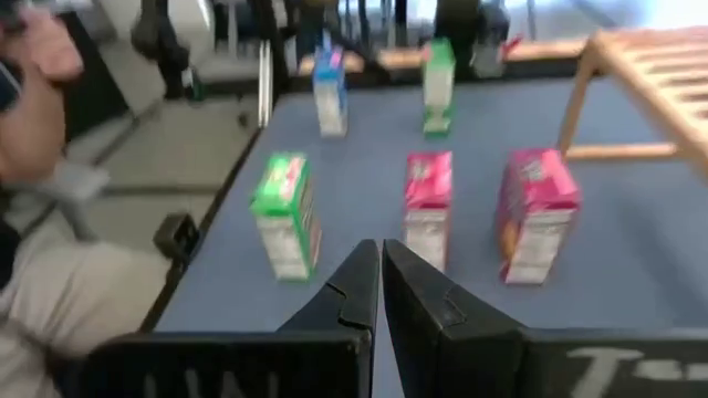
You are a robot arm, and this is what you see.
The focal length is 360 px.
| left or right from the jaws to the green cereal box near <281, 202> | Left |
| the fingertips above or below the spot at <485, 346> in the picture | Above |
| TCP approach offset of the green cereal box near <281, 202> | 15 cm |
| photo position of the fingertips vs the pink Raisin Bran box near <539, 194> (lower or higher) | Lower |
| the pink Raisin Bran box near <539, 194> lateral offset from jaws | Right 12 cm |
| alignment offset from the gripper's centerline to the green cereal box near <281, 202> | Left 6 cm / down 4 cm |
